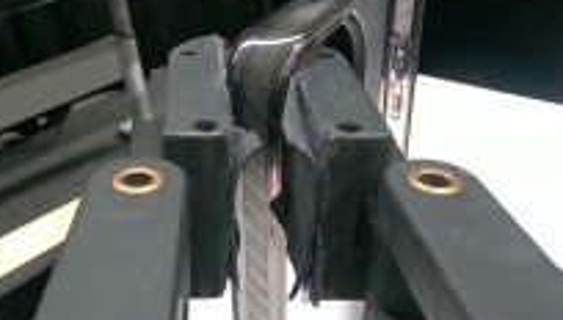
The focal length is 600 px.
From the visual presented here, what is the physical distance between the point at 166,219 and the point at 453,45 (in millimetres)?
1467

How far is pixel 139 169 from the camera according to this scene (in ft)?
0.254

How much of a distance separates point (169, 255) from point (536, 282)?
0.037 meters

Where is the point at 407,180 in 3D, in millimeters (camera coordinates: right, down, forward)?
(16, 3, 80)

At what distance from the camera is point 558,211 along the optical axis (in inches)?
18.10

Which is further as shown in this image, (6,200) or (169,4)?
(169,4)

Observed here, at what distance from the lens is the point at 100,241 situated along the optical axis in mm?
65

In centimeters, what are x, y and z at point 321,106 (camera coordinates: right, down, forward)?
(0.6, -0.8, 9.1)

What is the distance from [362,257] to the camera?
9.2 centimetres

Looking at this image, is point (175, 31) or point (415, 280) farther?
point (175, 31)

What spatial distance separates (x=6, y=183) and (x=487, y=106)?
1693 mm

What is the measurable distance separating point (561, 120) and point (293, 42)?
1.746 feet

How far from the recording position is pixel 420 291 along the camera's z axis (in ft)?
0.231

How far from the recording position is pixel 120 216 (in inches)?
2.72

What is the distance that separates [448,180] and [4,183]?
203.6 centimetres

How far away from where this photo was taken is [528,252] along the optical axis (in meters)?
0.068

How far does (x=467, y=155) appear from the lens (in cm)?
53.3

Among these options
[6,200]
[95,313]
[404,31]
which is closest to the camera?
[95,313]

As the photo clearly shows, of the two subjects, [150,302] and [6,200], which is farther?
[6,200]

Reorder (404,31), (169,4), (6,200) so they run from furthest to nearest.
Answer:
(169,4) > (6,200) > (404,31)

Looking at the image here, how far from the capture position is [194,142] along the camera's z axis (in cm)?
8.4

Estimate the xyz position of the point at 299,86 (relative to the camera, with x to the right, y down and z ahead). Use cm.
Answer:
(0.3, -1.2, 9.9)
